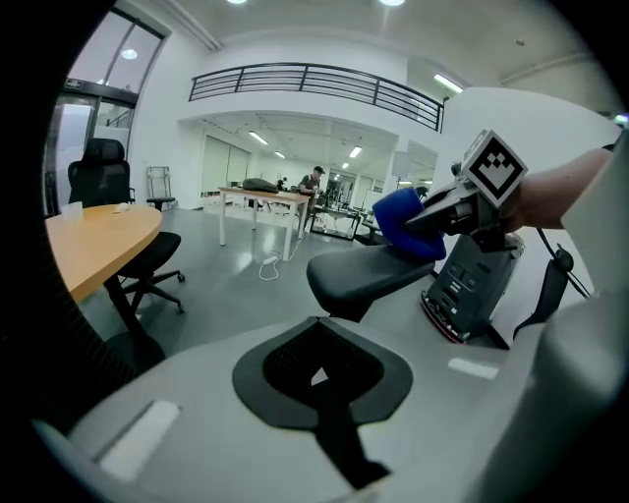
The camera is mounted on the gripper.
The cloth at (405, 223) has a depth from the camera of 0.222 meters.
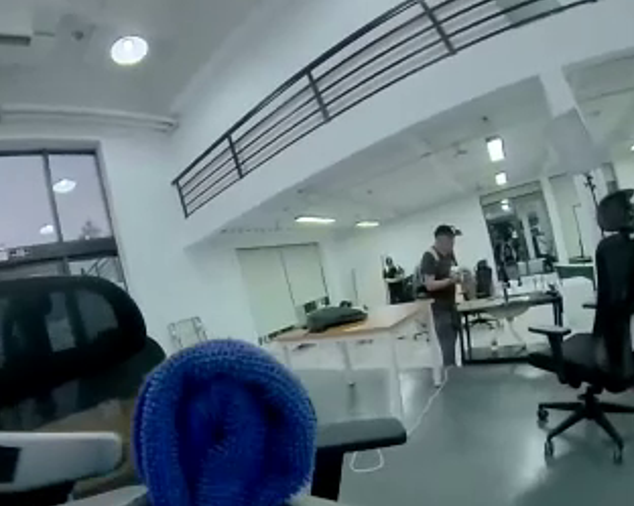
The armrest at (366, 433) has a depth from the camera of 0.521 meters.
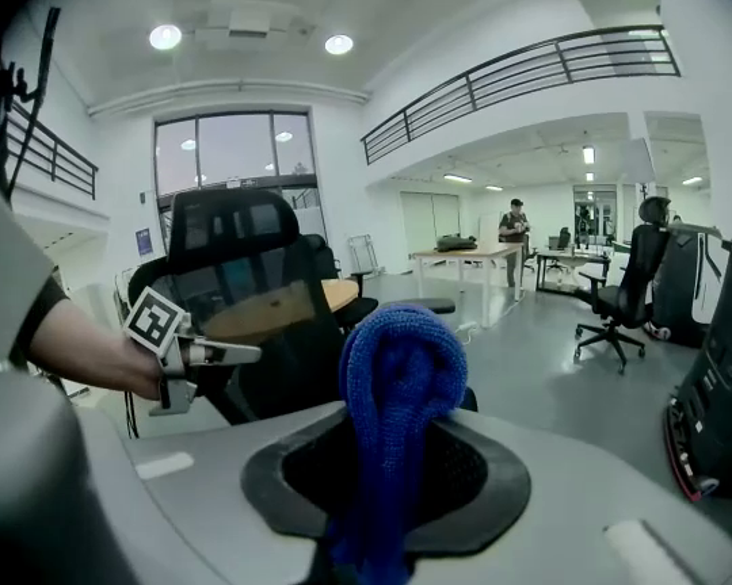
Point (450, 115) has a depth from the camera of 2.837 meters.
